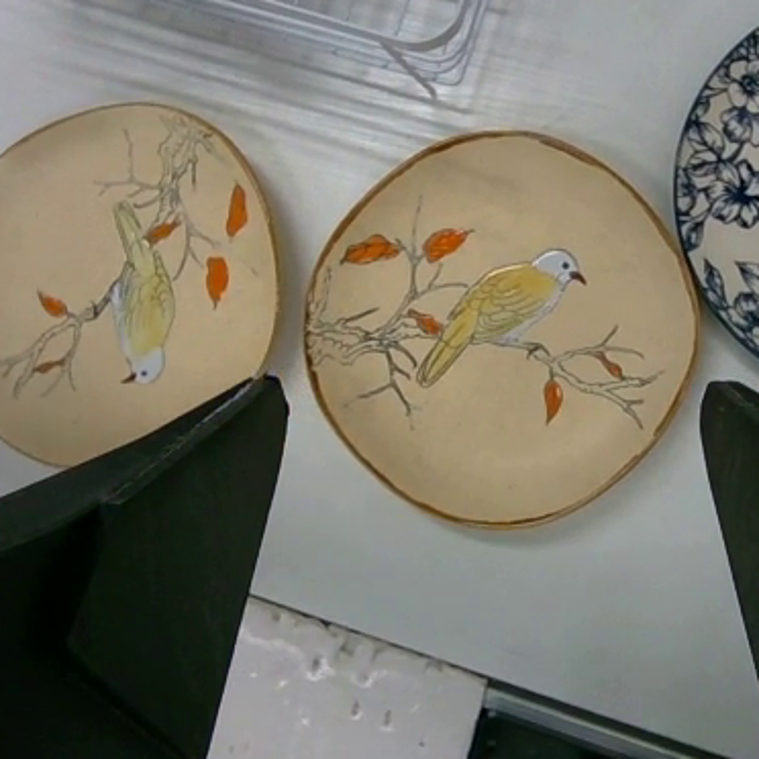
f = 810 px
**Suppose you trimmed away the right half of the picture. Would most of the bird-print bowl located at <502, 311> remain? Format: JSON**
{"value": "no"}

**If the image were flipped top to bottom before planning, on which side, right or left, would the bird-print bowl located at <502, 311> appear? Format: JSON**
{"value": "right"}

